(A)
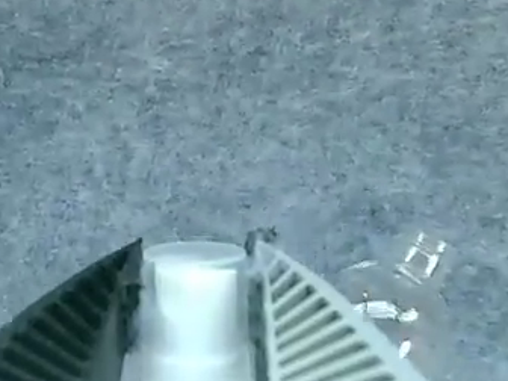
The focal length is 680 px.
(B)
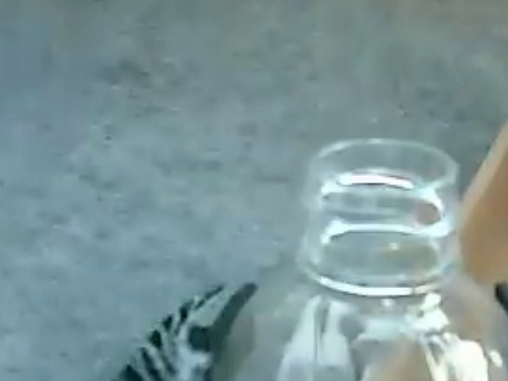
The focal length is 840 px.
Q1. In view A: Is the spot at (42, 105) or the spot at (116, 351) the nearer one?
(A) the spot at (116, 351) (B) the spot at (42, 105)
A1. (A)

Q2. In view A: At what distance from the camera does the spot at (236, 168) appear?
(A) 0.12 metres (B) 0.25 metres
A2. (B)

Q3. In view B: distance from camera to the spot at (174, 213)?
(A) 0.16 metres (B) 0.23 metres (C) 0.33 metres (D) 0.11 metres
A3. (C)

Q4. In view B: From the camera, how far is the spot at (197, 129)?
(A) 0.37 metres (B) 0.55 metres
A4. (A)

